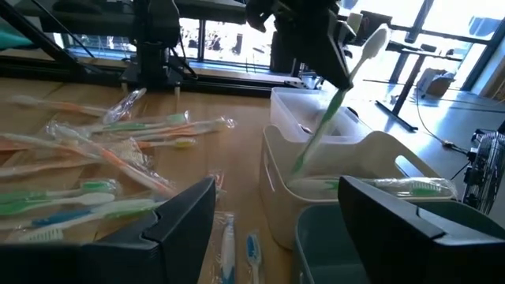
In the wrist image, what vertical offset does the toothbrush at (229, 233) have from the end effector's pointing axis?
Options: down 12.9 cm | up 12.9 cm
Answer: down 12.9 cm
With a tolerance of 5 cm, is the gripper pointed at the white bin at (298, 106)?
Options: No | Yes
Answer: No
How far do I need to slide sideways to line up with the beige bin at (360, 157)?
Options: left 14.3 cm | right 14.3 cm
Answer: right 14.3 cm
What lateral offset do the fingertips have to make up to be aligned with the toothbrush at (229, 233)?
Options: right 4.1 cm | left 4.1 cm
Answer: left 4.1 cm
How far ahead along the tool axis is the toothbrush at (229, 233) from the TCP?
Options: 6.7 cm | 12.2 cm
Answer: 12.2 cm
